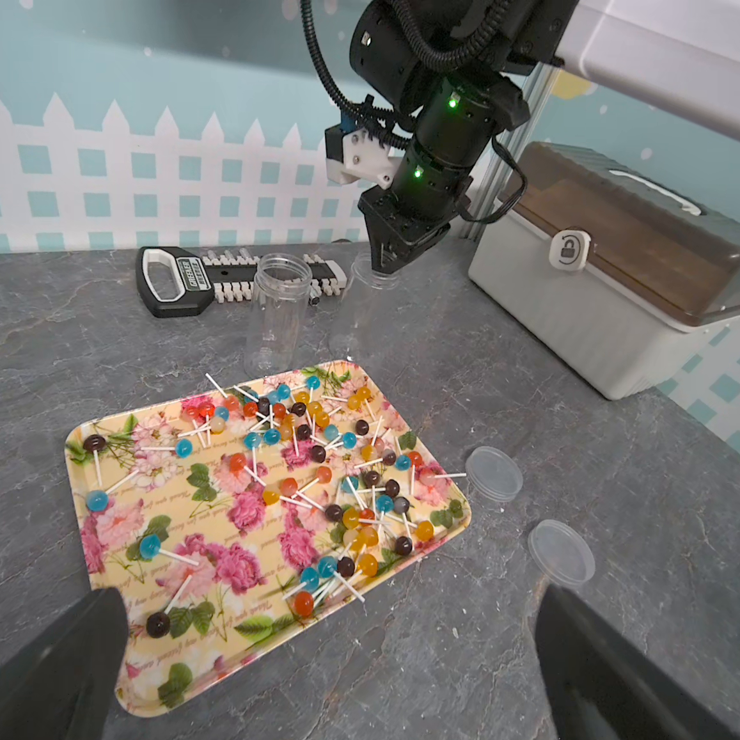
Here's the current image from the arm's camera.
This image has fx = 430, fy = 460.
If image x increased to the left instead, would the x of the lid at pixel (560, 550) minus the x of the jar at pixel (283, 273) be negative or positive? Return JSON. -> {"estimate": "negative"}
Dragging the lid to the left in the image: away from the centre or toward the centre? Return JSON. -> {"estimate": "toward the centre"}
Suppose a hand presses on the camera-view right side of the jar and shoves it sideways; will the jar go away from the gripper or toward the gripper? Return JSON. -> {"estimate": "away from the gripper"}
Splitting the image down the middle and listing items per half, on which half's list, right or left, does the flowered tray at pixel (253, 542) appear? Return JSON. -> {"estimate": "left"}
